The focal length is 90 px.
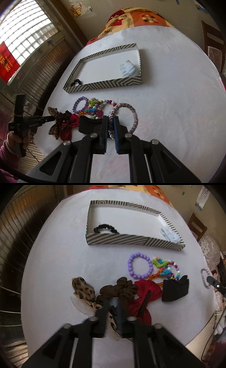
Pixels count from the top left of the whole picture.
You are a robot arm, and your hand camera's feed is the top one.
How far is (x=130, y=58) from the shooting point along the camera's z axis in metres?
0.33

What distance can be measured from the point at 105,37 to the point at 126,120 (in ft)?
1.68

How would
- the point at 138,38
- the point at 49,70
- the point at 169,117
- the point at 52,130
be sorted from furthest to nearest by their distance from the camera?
1. the point at 49,70
2. the point at 138,38
3. the point at 52,130
4. the point at 169,117

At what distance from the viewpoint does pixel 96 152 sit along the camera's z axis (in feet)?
0.20

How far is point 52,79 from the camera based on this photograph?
1.845 feet

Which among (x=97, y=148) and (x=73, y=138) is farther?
(x=73, y=138)

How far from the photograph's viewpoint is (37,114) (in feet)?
1.44

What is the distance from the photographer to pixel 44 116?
0.23m

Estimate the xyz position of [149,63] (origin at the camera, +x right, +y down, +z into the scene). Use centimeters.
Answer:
(14.8, -11.9, 27.2)

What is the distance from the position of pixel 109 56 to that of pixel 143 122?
0.35m

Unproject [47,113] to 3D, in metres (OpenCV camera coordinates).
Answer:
(-0.329, 0.096, 0.370)

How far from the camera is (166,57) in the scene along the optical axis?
0.842 ft

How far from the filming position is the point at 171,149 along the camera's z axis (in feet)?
0.39

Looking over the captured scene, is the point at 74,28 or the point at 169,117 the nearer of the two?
the point at 169,117

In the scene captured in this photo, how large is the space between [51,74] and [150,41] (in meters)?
0.70

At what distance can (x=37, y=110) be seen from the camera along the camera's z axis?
441mm

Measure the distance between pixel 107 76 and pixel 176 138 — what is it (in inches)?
11.65
